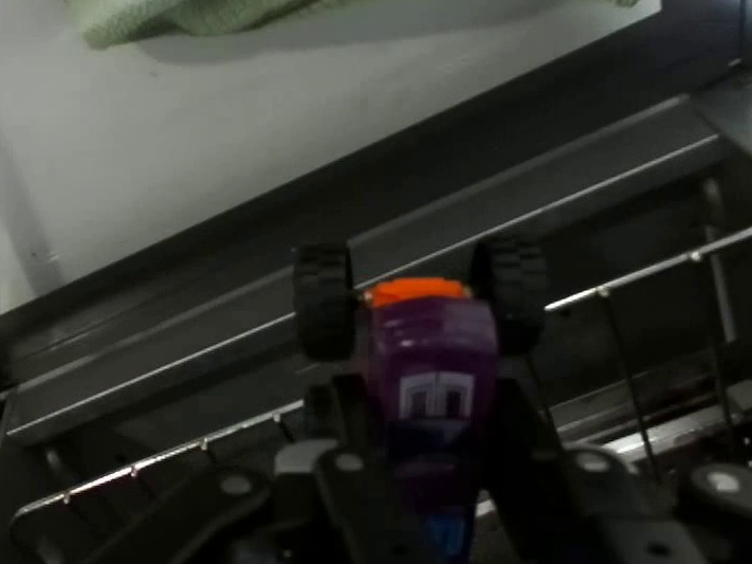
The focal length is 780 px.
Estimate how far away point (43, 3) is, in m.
0.23
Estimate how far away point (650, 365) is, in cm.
25.9
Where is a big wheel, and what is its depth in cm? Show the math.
Pixel: (323, 303)
Edges: (293, 306), (359, 299)
Span in pixels = √((359 − 293)² + (306 − 299)²) = 66 px
Actual span ≈ 1.4 cm
Depth = focal length × actual span / span in pixels = 780 × 1.4 / 66 = 16.5 cm
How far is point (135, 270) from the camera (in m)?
0.27
